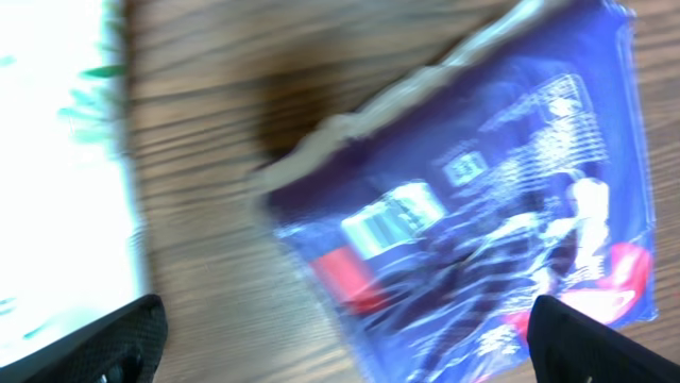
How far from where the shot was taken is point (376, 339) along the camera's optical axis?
0.13 metres

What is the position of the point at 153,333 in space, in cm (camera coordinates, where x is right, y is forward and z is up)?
(-4.6, 8.4, -3.5)

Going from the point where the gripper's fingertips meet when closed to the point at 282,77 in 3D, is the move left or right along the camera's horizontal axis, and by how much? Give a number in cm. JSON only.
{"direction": "left", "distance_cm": 2.3}

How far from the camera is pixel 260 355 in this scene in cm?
21.0

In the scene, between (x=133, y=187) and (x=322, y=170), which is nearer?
(x=322, y=170)

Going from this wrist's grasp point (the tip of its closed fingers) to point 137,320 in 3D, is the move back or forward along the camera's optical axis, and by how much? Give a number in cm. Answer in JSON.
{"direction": "back", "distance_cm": 1.7}

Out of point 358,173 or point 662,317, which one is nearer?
point 358,173

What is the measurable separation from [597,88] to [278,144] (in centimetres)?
11.5

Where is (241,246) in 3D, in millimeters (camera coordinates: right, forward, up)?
(-51, 175, -27)

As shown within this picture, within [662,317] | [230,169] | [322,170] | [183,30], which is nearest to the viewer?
[322,170]

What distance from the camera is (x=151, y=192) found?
158 mm

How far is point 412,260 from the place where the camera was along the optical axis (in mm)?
113

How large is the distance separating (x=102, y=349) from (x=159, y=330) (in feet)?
0.07

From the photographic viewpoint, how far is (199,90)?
14.1 cm

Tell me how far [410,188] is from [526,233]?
0.136 feet

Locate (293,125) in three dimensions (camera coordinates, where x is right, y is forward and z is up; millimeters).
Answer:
(-21, 150, 29)

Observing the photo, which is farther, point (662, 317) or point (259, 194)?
point (662, 317)

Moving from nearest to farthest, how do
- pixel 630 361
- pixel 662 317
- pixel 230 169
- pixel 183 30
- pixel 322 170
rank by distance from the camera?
pixel 630 361, pixel 322 170, pixel 183 30, pixel 230 169, pixel 662 317

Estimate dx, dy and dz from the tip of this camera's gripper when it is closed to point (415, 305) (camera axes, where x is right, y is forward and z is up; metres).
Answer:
(0.027, 0.026, -0.006)

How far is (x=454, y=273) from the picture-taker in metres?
0.12

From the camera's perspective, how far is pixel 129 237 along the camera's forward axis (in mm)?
150

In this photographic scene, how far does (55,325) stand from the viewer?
0.12 m

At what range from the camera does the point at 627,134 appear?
0.331 feet

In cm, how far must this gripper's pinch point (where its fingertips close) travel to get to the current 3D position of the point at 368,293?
2.5

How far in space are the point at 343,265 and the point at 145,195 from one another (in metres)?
0.10

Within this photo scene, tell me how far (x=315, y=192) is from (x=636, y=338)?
0.26 metres
